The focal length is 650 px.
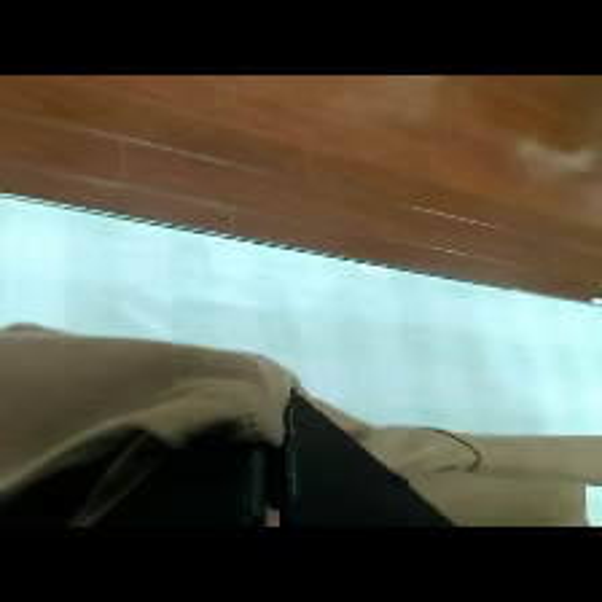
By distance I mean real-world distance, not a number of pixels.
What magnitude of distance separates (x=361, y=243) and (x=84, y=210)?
270 millimetres

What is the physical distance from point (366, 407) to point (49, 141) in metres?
0.333

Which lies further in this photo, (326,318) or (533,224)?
(533,224)

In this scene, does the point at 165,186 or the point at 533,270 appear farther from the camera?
the point at 533,270

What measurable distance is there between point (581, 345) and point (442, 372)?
0.252m

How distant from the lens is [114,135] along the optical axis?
52.5 centimetres

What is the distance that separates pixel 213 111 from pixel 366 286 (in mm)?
216

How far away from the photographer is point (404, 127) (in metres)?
0.740

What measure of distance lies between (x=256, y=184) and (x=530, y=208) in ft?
1.344

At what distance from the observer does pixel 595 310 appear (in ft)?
2.668

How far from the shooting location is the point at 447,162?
759mm

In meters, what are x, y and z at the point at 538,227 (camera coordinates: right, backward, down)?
(0.325, -0.812, -0.106)

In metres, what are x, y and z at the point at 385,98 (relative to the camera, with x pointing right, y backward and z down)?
(0.120, -0.740, -0.245)

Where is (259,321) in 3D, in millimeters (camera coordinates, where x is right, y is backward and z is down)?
(-18, -535, 8)

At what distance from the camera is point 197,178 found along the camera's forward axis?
1.822 ft

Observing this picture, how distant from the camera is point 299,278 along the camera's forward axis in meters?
0.575

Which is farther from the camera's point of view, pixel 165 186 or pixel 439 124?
pixel 439 124

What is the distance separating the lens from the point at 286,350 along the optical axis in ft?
1.744

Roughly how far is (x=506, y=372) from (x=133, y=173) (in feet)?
1.397

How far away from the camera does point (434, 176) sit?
2.415 feet

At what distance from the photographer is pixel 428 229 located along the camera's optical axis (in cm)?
69.6
